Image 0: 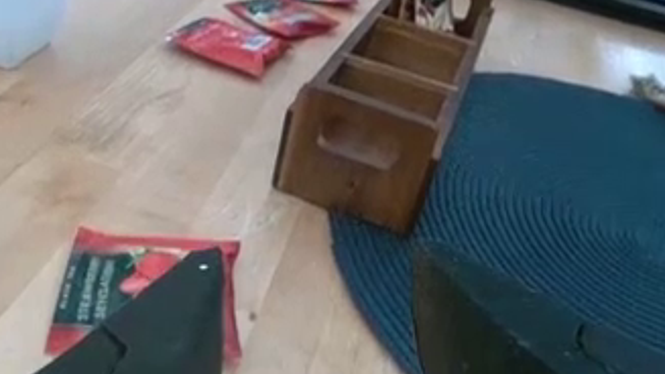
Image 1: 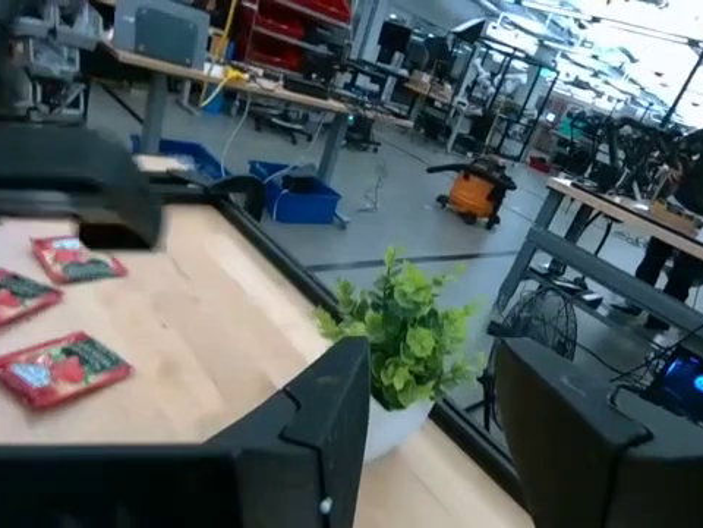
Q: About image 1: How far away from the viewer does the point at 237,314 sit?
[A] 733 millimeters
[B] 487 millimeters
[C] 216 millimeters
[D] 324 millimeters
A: B
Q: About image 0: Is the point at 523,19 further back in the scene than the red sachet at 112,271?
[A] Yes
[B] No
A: A
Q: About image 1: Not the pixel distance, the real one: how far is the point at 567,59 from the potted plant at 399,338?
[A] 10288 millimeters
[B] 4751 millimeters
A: B
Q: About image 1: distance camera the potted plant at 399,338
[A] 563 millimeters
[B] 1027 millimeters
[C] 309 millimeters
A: C
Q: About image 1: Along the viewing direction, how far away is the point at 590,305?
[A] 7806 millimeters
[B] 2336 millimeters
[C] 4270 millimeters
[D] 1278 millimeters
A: B
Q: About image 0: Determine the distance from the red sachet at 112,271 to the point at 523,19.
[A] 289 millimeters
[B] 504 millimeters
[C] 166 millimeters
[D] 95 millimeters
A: B
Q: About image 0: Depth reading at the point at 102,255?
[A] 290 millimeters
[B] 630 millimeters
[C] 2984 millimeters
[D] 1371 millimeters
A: A
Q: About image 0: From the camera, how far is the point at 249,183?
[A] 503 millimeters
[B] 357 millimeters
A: B
